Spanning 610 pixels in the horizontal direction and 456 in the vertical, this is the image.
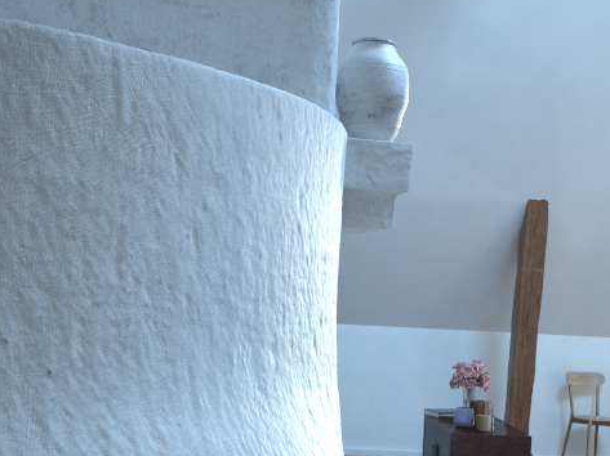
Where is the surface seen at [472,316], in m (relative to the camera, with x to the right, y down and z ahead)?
(1.21, 0.64, 8.24)

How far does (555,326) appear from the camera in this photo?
8.30 metres

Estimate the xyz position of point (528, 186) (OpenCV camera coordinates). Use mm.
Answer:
(1472, -275, 7533)

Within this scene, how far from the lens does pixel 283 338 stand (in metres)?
2.31

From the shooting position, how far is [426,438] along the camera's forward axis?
665 cm

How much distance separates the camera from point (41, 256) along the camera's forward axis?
6.00 feet

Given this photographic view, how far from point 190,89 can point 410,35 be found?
4.97 m

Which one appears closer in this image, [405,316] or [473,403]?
[473,403]

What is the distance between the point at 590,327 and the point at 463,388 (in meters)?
2.12

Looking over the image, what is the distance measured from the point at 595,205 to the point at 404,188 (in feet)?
16.1

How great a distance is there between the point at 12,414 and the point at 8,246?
0.85 ft

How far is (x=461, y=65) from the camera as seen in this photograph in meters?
6.98

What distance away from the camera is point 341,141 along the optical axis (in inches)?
106

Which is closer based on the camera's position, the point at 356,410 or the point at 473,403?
the point at 473,403

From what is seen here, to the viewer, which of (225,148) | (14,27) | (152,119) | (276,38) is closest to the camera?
(14,27)

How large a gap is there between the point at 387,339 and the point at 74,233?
6.56 meters

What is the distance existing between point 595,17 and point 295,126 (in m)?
4.86

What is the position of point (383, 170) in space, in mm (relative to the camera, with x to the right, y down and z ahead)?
(207, -150, 3007)

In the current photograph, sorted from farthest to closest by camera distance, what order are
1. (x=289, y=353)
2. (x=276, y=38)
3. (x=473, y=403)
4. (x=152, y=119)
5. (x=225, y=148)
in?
(x=473, y=403), (x=276, y=38), (x=289, y=353), (x=225, y=148), (x=152, y=119)

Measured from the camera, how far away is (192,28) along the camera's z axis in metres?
2.94

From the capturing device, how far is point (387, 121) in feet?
10.0

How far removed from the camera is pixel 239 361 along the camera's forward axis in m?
2.16

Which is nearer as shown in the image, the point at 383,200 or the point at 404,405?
the point at 383,200
